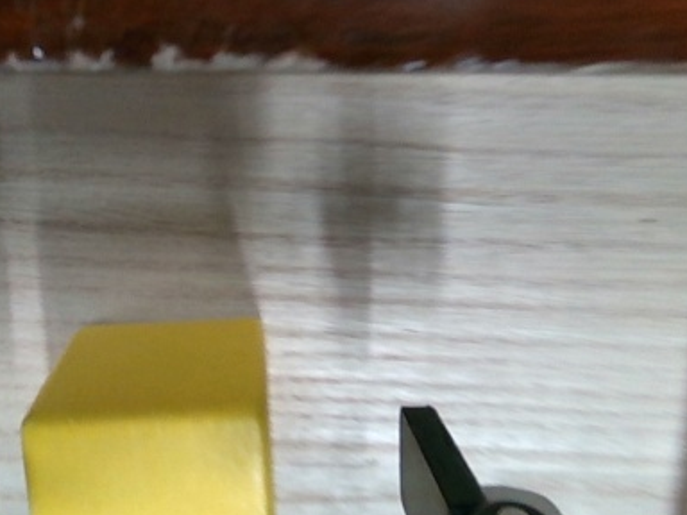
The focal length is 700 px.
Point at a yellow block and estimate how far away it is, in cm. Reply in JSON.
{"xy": [152, 451], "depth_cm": 12.8}
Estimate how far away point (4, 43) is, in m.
0.085
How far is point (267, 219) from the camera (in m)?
0.175
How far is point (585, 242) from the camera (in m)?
0.176
